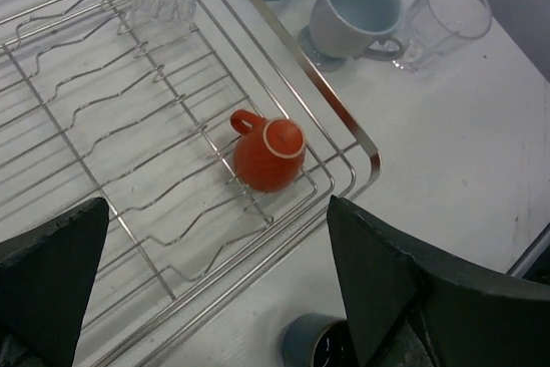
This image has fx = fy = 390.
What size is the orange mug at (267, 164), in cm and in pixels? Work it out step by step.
Actual span ≈ 6.8 cm
Endpoints: (267, 119), (267, 192)
Span in pixels = 192 - 119 = 73 px
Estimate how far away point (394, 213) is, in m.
0.429
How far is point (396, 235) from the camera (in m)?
0.112
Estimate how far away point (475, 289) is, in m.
0.069
